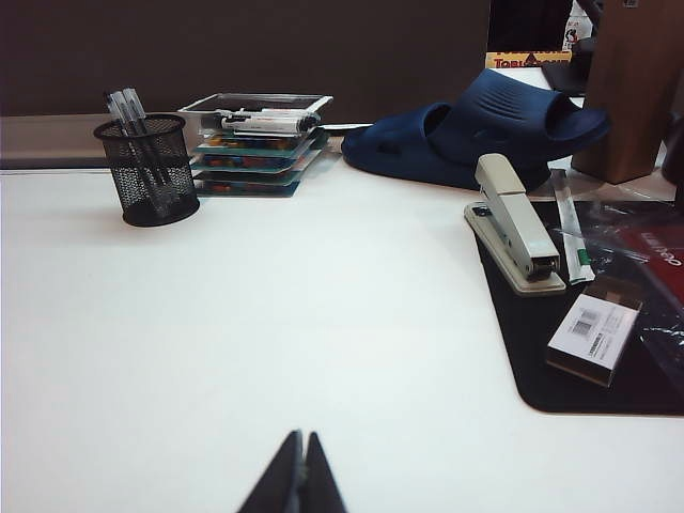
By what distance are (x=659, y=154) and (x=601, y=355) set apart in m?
0.446

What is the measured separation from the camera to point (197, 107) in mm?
628

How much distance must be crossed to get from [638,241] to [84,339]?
1.509 ft

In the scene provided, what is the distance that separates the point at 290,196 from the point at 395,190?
0.126 meters

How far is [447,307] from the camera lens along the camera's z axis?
0.374m

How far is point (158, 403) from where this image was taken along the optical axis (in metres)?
0.304

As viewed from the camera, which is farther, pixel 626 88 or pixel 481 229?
pixel 626 88

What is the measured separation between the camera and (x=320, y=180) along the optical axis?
2.025 feet

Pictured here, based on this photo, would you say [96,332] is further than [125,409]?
Yes

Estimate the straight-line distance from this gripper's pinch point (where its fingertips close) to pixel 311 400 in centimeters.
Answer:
21.1

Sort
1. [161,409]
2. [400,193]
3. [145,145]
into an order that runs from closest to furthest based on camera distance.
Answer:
[161,409], [145,145], [400,193]

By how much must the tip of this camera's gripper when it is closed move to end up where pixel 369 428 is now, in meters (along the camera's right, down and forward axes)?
(0.021, 0.062, 0.184)

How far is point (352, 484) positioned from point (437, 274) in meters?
0.207

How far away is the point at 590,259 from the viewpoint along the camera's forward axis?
404 millimetres

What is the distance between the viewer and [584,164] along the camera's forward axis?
0.586 metres

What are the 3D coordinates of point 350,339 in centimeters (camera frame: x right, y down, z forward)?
(0.1, 6.0, 34.7)

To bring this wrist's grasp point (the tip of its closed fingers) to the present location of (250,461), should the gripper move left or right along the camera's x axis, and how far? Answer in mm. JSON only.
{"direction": "left", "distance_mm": 44}

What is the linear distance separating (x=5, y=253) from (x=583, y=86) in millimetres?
942

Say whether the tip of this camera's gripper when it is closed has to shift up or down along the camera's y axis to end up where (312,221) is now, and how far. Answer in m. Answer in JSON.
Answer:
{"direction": "up", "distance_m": 0.072}

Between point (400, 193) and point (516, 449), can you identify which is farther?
point (400, 193)

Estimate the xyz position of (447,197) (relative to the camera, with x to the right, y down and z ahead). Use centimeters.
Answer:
(11.2, -6.6, 55.1)

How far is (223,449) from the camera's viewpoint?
27.2 centimetres

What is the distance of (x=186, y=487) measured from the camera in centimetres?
25.3

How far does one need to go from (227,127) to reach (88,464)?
44.4cm

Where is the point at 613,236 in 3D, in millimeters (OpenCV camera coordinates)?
(236, -16, 434)

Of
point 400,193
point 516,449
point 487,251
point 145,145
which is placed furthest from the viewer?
point 400,193

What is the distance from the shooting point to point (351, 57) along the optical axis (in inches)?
27.48
